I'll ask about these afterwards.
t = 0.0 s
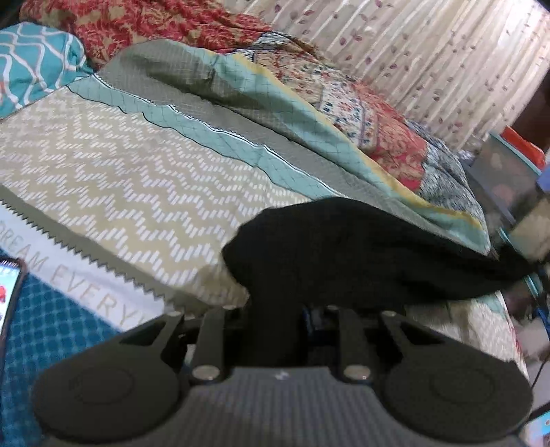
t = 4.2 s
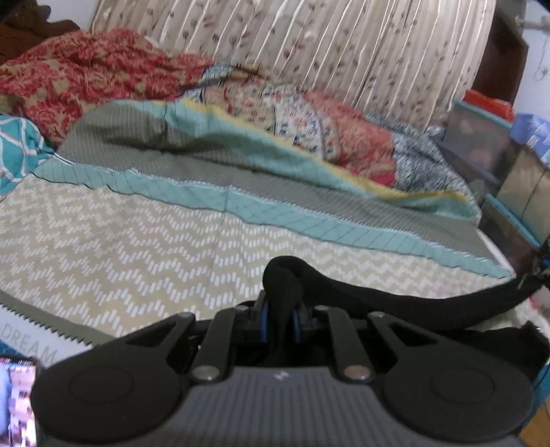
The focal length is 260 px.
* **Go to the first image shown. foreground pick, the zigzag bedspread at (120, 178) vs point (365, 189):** the zigzag bedspread at (120, 178)
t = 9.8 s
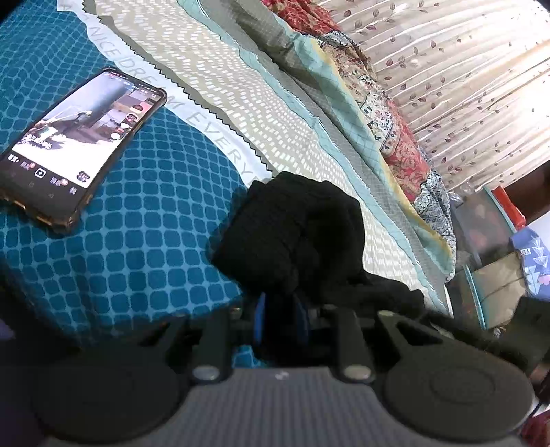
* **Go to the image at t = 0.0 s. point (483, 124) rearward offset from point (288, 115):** 540 mm
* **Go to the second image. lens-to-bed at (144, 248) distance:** 308 mm
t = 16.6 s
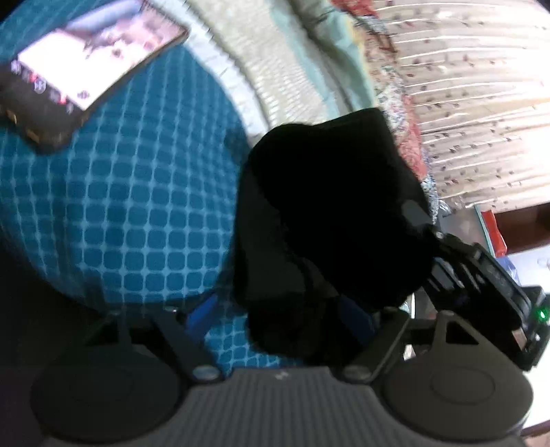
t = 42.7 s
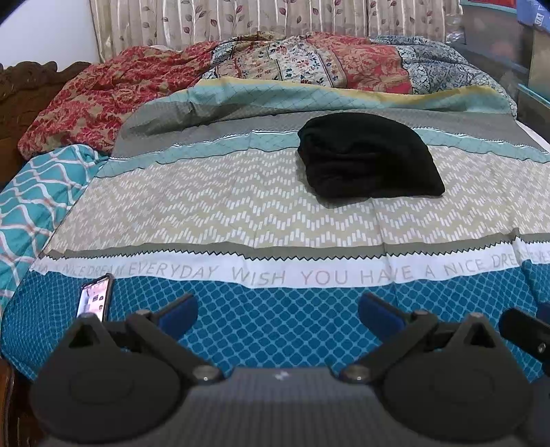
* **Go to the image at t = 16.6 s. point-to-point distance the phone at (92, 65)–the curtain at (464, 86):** 1579 mm
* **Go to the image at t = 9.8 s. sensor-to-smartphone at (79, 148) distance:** 114 mm
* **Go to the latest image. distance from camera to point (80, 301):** 286 mm
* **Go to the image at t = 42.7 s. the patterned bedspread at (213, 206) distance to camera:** 391 mm
